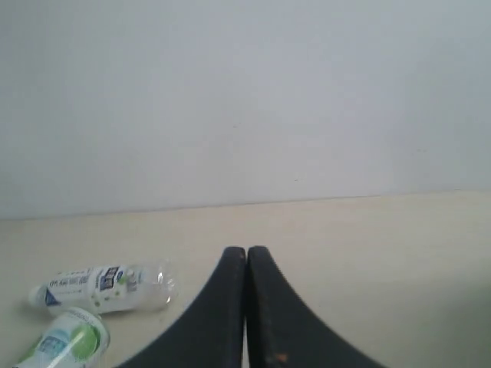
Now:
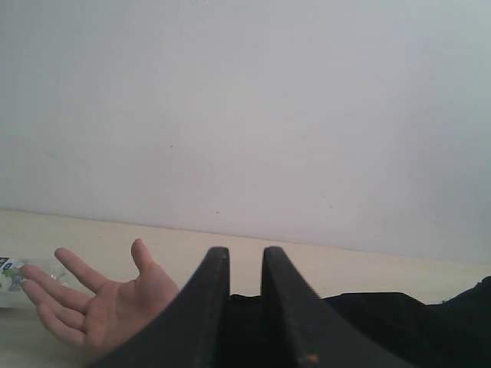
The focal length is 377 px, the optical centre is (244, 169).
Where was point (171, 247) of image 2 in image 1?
[259, 224]
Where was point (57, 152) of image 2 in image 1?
[135, 155]
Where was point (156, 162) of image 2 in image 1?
[224, 144]
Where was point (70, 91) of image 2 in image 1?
[130, 95]
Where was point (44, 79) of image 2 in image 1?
[104, 90]
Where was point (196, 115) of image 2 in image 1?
[253, 88]
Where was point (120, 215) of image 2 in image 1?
[204, 200]
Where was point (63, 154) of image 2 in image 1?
[140, 155]
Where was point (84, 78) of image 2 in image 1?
[138, 80]
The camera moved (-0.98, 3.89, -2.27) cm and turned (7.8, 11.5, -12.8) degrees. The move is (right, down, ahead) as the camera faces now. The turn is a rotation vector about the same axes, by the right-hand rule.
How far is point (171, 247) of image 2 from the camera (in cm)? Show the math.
In image 1: (259, 224)
Lens distortion: small
With the camera's turn undone = (259, 224) rotated by (-7.8, -11.5, 12.8) degrees = (163, 272)
Parallax in y = 272 - 247 = 25 px
Pixels from centre = 272 - 169 = 103 px
Depth = (focal length * move down - pixels from centre * move ahead) / parallax = (377 * 3.89 - 103 * (-2.27)) / 25 = (1466.53 - (-233.81)) / 25 = 1700.34 / 25 = 68.0 cm
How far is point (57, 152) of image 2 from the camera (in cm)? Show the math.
In image 1: (135, 155)
Lens distortion: small
With the camera's turn undone = (135, 155) rotated by (-7.8, -11.5, 12.8) degrees = (48, 172)
Parallax in y = 172 - 152 = 20 px
Pixels from centre = 172 - 169 = 3 px
Depth = (focal length * move down - pixels from centre * move ahead) / parallax = (377 * 3.89 - 3 * (-2.27)) / 20 = (1466.53 - (-6.81)) / 20 = 1473.34 / 20 = 73.7 cm
